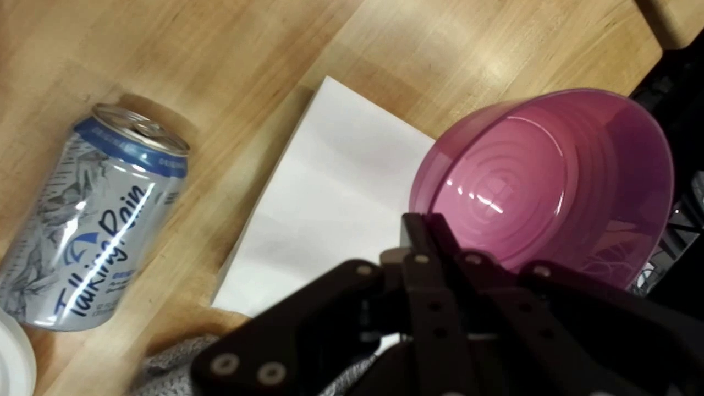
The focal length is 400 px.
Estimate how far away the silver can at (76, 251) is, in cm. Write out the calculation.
Real size ≈ 12.4 cm
Edges: (37, 326), (148, 119)
Size in the image = √((148 - 37)² + (326 - 119)²) = 235 px
Depth = focal length · real size / size in the image = 400 · 12.4 / 235 = 21.1 cm
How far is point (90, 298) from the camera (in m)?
0.22
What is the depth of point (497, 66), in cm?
31.7
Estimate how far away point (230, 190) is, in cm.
28.5
